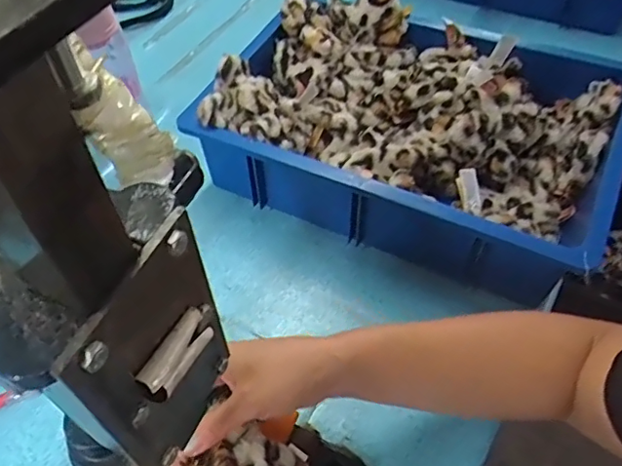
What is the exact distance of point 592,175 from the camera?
0.61 m

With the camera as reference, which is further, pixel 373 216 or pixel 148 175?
pixel 373 216

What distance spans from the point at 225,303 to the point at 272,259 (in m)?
0.08

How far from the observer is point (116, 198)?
0.22 meters

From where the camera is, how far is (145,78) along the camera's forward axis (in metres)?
0.89

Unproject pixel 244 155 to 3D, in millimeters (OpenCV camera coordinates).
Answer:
(-75, -86, 606)

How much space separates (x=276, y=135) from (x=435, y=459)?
1.214ft

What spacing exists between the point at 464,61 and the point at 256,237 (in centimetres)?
34.0

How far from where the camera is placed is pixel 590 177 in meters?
0.61

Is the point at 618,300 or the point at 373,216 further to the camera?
the point at 618,300

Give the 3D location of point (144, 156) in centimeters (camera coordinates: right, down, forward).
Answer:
(-8.9, -4.1, 28.7)

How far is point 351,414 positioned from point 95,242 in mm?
392

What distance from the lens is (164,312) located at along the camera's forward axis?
22.4 cm

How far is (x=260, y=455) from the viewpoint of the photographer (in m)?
0.40

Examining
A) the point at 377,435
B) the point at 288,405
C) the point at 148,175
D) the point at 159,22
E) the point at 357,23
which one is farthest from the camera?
the point at 159,22

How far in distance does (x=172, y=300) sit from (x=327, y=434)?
32.8cm

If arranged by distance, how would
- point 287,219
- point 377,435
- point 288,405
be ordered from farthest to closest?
point 287,219
point 377,435
point 288,405

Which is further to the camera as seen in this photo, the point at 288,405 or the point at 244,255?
the point at 244,255

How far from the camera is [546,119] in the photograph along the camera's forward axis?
679 mm

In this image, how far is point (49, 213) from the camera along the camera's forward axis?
15.2cm

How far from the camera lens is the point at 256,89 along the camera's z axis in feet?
2.08

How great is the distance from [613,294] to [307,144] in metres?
1.07

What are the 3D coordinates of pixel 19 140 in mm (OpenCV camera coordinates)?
(-74, -23, 134)
